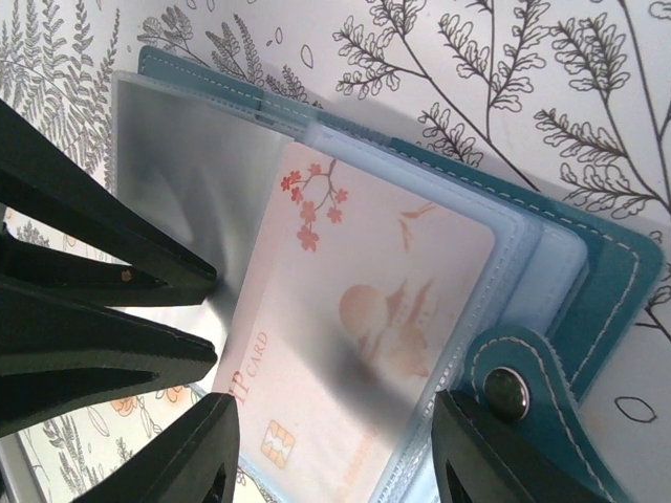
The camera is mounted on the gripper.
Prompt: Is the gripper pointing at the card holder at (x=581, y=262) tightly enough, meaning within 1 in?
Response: No.

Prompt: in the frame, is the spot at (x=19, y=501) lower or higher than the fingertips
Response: Lower.

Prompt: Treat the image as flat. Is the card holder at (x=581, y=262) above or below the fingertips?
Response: Above.

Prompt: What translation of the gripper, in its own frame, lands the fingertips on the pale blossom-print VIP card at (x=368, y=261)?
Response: Right 0.2 in / up 1.1 in / forward 0.7 in.

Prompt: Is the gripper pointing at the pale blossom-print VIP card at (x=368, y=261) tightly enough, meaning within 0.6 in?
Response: No.

